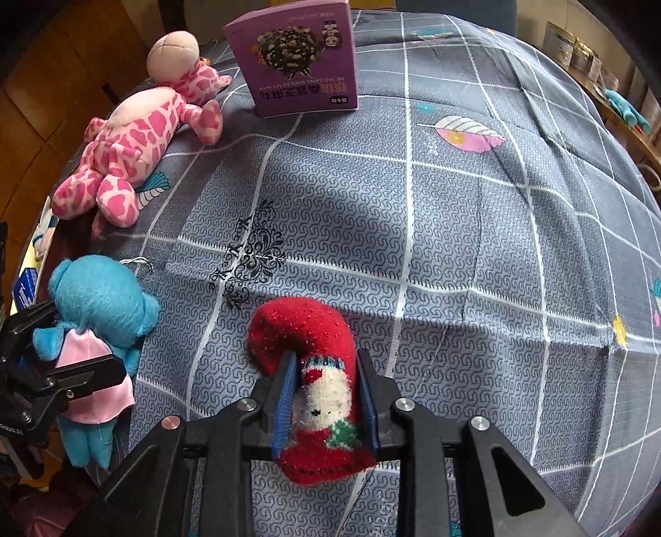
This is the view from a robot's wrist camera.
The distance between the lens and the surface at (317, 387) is 9.3cm.
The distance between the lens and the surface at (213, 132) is 18.8cm.
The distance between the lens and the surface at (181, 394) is 12.5cm.
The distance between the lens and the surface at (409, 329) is 12.5cm.
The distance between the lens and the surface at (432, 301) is 13.0cm.
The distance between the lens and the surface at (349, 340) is 11.1cm.
